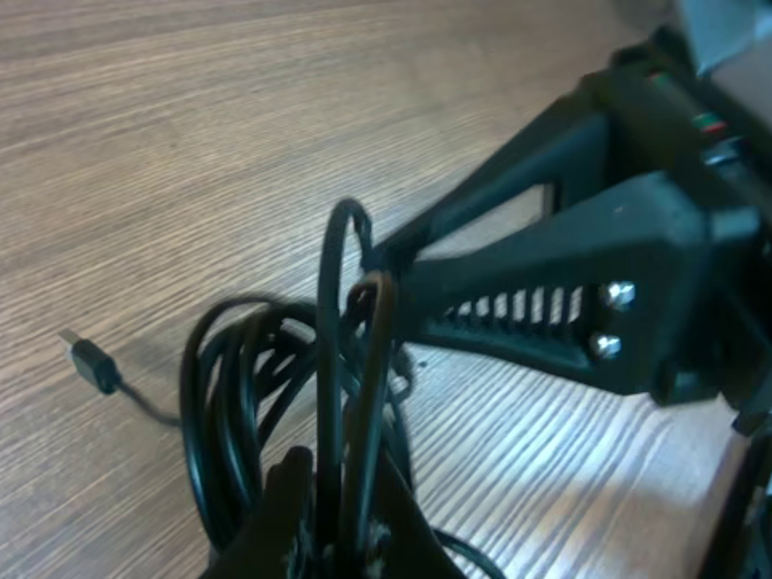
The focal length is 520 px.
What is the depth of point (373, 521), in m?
0.069
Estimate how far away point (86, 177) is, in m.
0.259
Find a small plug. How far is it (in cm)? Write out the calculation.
Position in the image: (94, 364)
Opposite edges: (58, 336), (118, 385)
Size in pixels = sqrt((118 - 58)^2 + (385 - 336)^2) = 77 px
Actual size: about 3.4 cm
Distance = focal length * actual size / size in pixels = 520 * 3.4 / 77 = 23.0 cm
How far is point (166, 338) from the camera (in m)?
0.253
